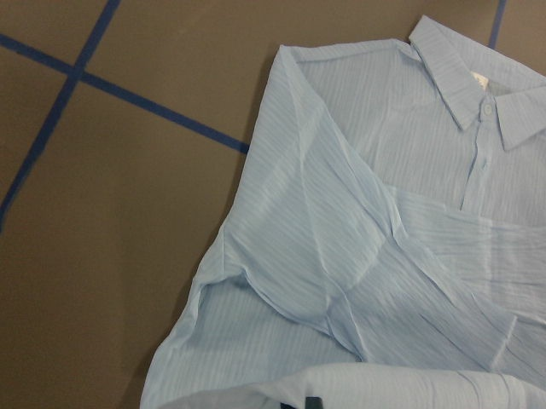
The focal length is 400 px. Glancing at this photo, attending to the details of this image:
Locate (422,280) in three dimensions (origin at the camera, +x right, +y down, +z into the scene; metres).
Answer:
(0.153, 0.076, 0.407)

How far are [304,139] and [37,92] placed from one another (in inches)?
9.55

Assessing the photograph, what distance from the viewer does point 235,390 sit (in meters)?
0.210

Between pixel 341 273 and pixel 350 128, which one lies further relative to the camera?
pixel 350 128

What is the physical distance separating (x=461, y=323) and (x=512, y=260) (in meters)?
0.100

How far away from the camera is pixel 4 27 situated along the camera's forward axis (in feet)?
1.106

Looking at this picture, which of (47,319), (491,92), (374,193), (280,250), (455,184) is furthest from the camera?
(491,92)

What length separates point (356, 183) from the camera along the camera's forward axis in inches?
15.87

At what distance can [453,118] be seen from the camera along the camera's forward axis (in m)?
0.453

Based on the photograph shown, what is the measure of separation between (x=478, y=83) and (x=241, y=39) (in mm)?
285

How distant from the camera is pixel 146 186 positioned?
349 mm

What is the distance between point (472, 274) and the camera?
0.425 meters

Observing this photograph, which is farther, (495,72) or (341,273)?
(495,72)

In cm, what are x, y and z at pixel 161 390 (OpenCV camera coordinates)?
(-9.2, 15.2, 32.8)

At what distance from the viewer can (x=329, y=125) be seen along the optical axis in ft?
1.338

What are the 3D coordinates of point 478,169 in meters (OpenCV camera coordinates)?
(0.232, -0.043, 0.450)

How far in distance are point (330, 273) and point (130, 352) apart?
18.9cm

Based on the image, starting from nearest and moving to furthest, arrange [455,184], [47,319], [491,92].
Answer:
[47,319], [455,184], [491,92]

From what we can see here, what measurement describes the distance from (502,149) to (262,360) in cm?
36.4

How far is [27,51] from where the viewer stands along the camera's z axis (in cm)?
33.9

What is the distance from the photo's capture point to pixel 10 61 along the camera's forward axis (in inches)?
13.17

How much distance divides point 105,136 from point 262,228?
16.1 cm

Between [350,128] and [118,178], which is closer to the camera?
[118,178]
